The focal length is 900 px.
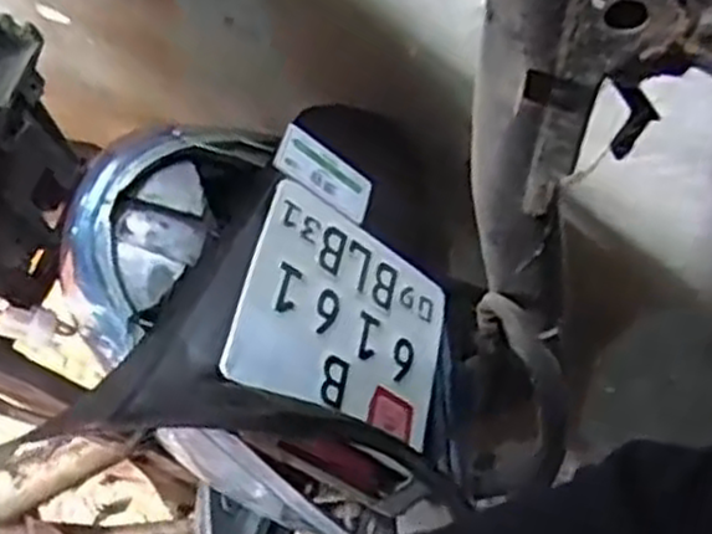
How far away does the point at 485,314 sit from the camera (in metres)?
0.614

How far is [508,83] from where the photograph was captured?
0.458 m

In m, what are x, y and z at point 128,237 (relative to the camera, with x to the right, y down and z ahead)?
(-0.167, -0.021, 0.661)

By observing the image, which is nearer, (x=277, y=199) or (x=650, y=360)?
(x=277, y=199)

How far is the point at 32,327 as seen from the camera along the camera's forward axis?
0.562m

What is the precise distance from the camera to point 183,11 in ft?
2.516

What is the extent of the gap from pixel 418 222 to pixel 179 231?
0.795 feet

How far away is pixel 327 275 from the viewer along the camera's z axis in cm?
63.9

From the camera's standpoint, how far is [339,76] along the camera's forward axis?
2.522ft

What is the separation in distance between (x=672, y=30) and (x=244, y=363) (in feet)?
1.034

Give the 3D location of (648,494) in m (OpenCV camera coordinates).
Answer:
(0.118, 0.092, 0.363)

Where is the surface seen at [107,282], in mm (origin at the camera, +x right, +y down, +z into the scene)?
(-172, 11, 622)

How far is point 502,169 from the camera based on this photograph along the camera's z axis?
0.513 m

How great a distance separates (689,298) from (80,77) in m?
0.624

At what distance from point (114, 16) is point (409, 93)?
0.922ft

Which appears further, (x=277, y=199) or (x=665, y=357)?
(x=665, y=357)

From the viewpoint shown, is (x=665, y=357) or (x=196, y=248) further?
(x=665, y=357)

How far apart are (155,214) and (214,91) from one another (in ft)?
0.702

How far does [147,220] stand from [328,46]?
8.37 inches

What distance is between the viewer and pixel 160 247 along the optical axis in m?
0.661

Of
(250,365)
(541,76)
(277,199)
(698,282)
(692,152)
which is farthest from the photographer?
(698,282)

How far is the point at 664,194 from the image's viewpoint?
29.60 inches

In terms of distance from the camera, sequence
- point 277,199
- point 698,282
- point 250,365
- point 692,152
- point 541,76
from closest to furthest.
point 541,76 < point 250,365 < point 277,199 < point 692,152 < point 698,282
